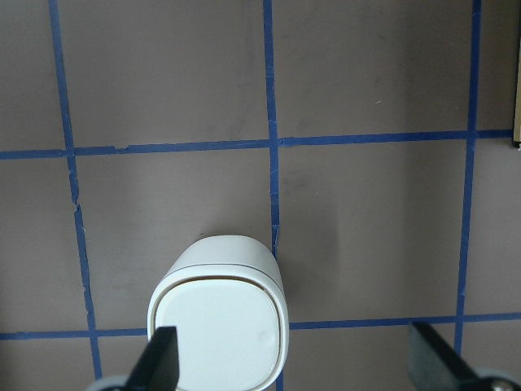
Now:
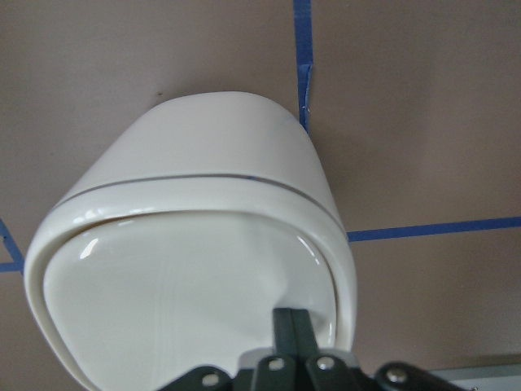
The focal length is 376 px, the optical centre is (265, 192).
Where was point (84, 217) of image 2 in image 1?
[183, 277]
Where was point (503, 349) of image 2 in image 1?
out of view
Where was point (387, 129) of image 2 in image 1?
[318, 260]
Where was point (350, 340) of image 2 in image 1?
[285, 350]
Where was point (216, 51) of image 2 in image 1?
[233, 216]
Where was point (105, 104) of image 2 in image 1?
[172, 237]
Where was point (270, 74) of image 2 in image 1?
[258, 228]
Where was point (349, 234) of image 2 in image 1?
[301, 322]
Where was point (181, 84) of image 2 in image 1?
[213, 230]
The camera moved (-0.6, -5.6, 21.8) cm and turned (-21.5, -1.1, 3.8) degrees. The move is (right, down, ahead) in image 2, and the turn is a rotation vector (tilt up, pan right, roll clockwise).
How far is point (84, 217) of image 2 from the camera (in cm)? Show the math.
Match in image 1: (183, 277)
Lens distortion: small
With the camera's turn undone = (183, 277) rotated by (21.5, 1.1, -3.8) degrees = (193, 139)
Parallax in x = 193 - 84 = 109 px
Pixels from centre = 193 - 265 = -72 px
Depth = (focal length * move right - pixels from centre * move ahead) / parallax = (376 * (-0.6) - (-72) * 21.8) / 109 = (-225.6 - (-1569.6)) / 109 = 1344 / 109 = 12.3 cm
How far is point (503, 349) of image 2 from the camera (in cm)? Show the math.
Match in image 1: out of view, so can't triangulate
Depth ≈ 37.3 cm
